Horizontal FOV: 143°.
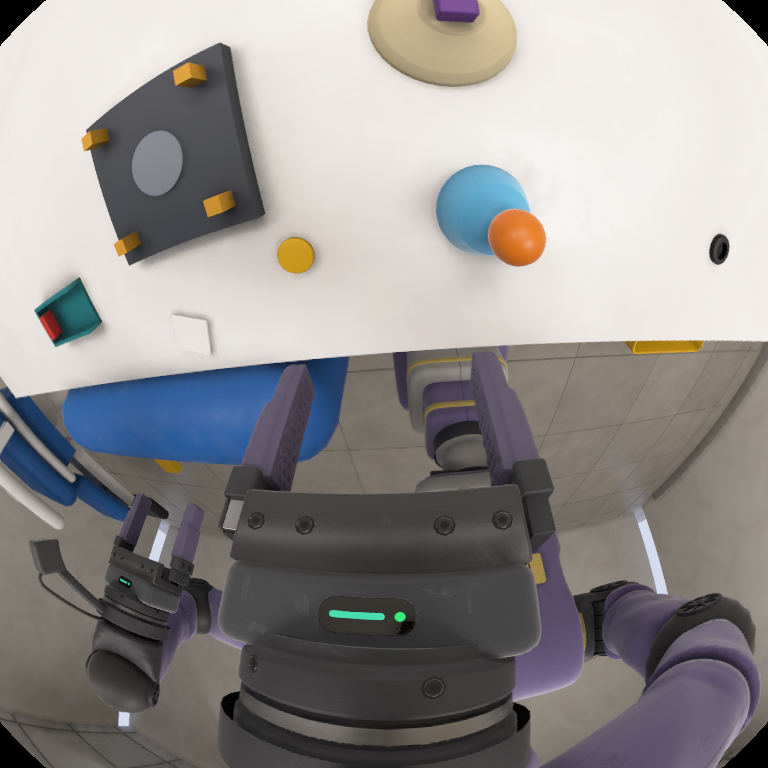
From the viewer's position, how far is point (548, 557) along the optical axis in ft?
0.968

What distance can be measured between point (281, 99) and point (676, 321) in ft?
1.582

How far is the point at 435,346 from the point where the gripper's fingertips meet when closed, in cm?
19.1

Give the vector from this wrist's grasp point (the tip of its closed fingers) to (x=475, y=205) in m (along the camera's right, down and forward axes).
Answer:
(0.059, -0.115, 0.047)

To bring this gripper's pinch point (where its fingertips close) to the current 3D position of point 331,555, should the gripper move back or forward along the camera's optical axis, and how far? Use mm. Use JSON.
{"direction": "back", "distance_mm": 72}

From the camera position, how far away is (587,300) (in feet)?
0.858

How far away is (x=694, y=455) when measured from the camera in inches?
75.13

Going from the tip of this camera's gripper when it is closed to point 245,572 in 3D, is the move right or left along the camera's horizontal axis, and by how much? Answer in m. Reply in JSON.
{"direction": "left", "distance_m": 0.033}

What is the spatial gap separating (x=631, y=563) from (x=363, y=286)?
14.263 feet

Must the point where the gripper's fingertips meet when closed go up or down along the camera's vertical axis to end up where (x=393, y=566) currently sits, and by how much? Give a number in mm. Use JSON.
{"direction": "down", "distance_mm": 42}

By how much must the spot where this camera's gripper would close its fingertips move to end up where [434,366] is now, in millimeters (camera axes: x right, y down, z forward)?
(91, -28, 434)

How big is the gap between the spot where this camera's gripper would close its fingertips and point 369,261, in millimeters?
158

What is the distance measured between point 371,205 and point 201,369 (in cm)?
28.0

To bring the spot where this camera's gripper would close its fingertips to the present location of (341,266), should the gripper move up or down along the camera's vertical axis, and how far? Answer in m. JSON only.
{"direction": "up", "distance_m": 0.098}

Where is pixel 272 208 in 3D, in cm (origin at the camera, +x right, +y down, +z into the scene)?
(-9.3, -14.6, 21.6)

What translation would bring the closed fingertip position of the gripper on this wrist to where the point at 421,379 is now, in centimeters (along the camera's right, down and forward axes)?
(6.7, -0.4, 43.9)

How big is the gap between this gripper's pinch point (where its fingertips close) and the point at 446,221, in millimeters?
150

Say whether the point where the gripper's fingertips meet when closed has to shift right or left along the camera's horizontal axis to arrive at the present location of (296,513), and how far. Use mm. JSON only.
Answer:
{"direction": "left", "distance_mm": 23}

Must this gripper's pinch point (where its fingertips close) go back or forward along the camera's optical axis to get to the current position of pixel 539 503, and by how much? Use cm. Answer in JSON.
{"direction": "back", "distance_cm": 5.9}

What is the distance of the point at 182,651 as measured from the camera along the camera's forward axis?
2171mm
